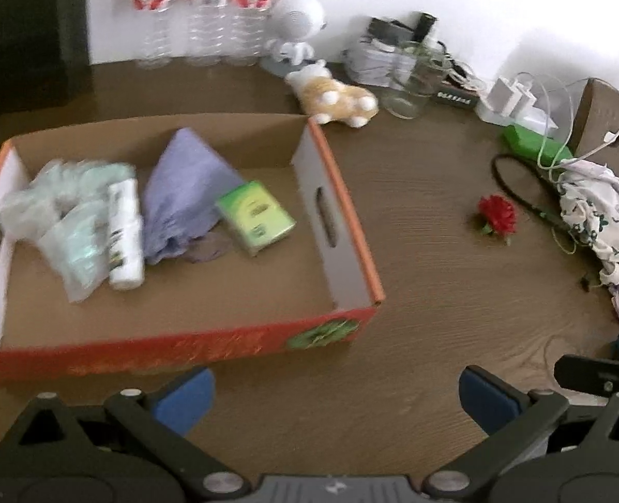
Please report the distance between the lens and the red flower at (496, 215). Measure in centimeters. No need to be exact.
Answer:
about 45 cm
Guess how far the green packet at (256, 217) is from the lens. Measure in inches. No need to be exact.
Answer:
about 14 in
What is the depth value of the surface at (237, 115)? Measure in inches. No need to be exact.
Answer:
about 15 in
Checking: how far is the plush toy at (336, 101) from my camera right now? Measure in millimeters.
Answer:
about 481 mm
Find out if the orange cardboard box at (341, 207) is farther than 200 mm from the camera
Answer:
yes
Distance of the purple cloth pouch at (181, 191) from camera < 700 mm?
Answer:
yes
